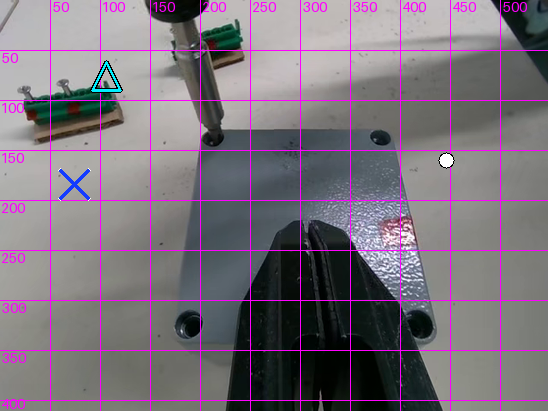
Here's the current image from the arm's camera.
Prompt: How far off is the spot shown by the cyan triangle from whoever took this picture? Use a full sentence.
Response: The camera sees the spot shown by the cyan triangle at a depth of 22.8 centimetres.

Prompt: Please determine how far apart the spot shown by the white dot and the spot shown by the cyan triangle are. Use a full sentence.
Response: In the real scene, the spot shown by the white dot and the spot shown by the cyan triangle are separated by 22.5 centimetres, point to point.

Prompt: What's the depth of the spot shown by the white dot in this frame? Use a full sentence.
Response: The distance between the camera and the spot shown by the white dot comes out to 18.8 centimetres.

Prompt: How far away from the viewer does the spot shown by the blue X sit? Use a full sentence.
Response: The spot shown by the blue X sits 18.3 centimetres from the camera.

